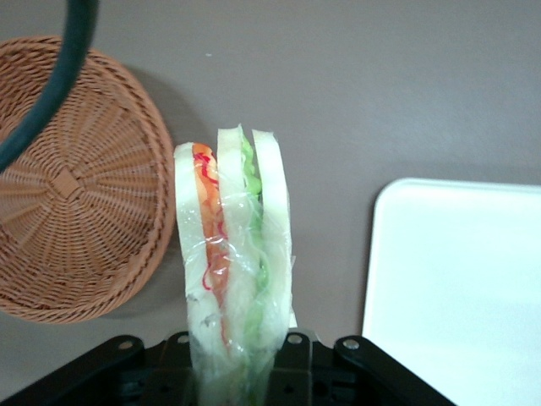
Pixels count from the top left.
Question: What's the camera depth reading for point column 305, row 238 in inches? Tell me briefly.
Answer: Around 14.1 in.

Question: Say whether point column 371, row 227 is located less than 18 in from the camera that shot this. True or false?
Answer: True

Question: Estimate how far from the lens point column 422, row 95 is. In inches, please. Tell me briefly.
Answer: The depth is 13.0 in.

